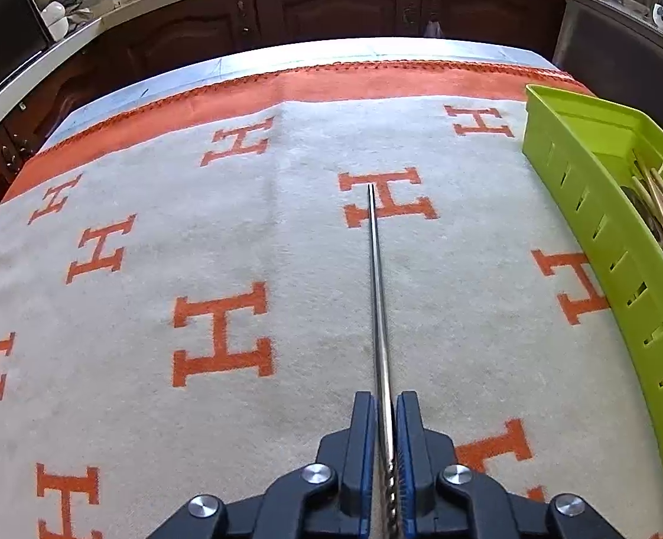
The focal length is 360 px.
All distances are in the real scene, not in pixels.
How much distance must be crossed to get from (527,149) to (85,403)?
11.50 inches

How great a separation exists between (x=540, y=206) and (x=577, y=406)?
11.7 centimetres

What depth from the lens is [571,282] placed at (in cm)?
14.9

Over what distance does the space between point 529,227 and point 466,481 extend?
14.7 cm

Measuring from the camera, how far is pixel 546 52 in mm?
732

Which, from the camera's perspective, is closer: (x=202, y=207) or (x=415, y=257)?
(x=415, y=257)

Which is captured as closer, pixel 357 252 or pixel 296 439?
pixel 296 439

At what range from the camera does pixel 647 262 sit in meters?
0.108

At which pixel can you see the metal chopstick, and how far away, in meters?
[377, 279], 0.158 meters

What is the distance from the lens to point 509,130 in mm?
234

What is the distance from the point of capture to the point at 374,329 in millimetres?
143

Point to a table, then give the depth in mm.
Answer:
[238,68], 356 mm

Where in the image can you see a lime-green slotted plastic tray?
(604, 243)

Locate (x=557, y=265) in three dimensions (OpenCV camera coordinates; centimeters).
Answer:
(11.1, -0.5, 15.6)

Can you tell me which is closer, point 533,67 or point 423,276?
point 423,276

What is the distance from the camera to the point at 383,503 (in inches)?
3.97

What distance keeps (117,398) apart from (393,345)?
12.3 cm

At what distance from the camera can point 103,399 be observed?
5.25 inches

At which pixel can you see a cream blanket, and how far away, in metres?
[155, 243], 0.188 metres

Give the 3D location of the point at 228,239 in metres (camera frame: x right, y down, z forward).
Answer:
(-0.053, -0.016, 0.182)

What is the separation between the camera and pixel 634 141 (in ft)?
0.656
